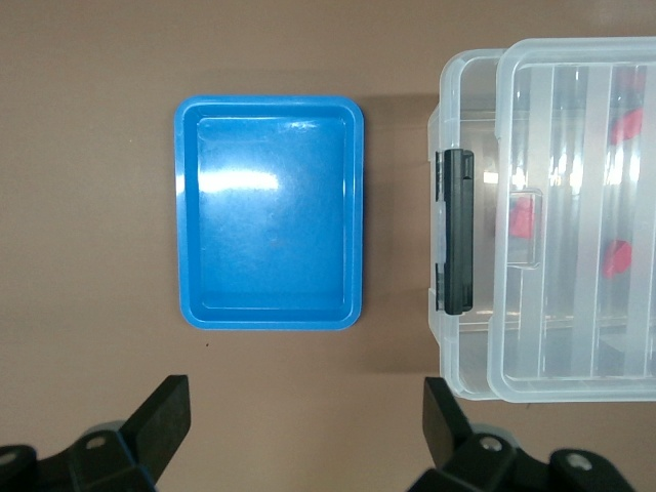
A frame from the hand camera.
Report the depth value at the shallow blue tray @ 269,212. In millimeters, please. ~589 mm
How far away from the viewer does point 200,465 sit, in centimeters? ~63.2 cm
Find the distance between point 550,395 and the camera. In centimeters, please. ~43.2 cm
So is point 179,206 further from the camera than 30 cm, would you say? Yes
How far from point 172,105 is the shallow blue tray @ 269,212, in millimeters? ~207 mm
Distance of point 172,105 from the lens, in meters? ~0.570 m
